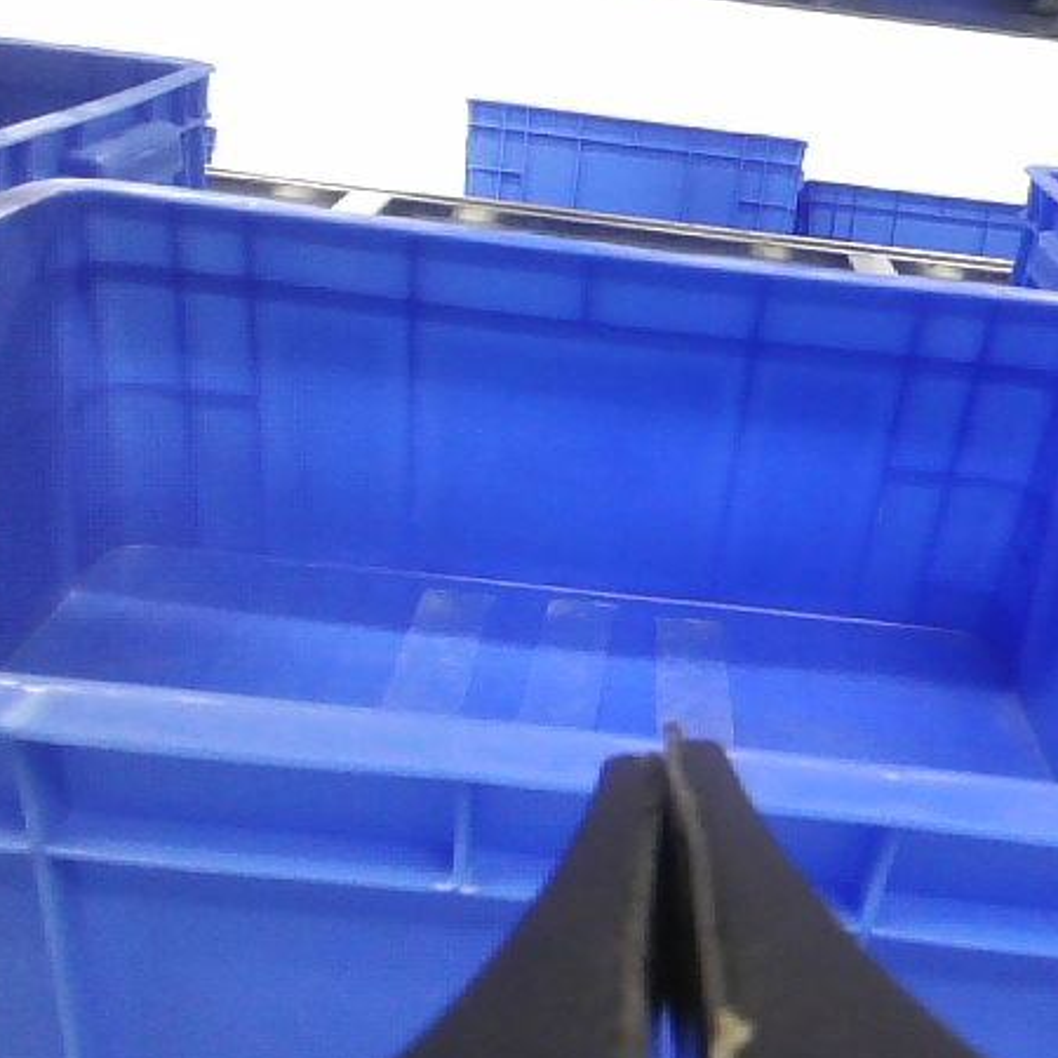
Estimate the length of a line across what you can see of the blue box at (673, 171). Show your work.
Physical size ≈ 41.8 cm
Endpoints: (468, 147), (797, 187)
Apparent size = √((797 − 468)² + (187 − 147)²) = 331 px
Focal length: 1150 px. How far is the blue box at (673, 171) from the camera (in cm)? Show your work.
Distance = focal length × physical size / apparent size = 1150 × 41.8 / 331 = 145.2 cm
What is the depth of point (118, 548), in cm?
51.1
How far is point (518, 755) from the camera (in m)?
0.18
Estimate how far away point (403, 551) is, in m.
0.52
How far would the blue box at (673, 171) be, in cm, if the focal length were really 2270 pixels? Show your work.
Distance = focal length × physical size / apparent size = 2270 × 41.8 / 331 = 286.7 cm
